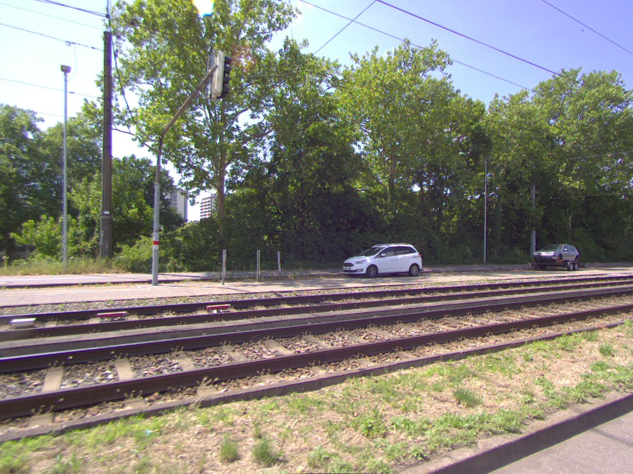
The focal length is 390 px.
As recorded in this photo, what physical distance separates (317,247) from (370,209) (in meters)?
4.36

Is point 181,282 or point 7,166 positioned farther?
point 7,166

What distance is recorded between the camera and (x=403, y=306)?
835 cm

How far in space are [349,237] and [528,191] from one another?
2204 cm

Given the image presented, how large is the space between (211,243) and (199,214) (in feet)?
6.57

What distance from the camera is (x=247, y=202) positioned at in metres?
23.3

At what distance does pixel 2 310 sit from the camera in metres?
7.91

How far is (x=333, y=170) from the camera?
76.9 ft

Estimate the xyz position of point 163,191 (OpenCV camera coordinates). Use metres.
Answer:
(-30.60, -8.68, 79.53)

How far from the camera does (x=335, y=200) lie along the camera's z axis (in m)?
24.9

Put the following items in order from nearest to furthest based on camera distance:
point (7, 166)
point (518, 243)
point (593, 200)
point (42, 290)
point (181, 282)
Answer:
point (42, 290) < point (181, 282) < point (518, 243) < point (593, 200) < point (7, 166)

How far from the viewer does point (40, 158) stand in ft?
234

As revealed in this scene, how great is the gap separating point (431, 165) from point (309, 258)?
1343 centimetres

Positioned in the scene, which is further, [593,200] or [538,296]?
[593,200]

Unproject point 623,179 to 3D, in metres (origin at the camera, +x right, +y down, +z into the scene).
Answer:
(39.88, -7.21, 48.89)

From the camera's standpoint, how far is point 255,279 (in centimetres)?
1558

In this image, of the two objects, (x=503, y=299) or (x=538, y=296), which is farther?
(x=538, y=296)

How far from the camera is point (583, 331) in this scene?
558 centimetres

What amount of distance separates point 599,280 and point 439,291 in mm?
7890

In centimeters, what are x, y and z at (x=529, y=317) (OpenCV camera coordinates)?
(404, 148, 722)

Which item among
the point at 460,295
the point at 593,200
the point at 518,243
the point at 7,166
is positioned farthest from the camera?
the point at 7,166

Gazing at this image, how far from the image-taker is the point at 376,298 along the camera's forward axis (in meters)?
9.42

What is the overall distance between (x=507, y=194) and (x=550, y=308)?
29.1 m
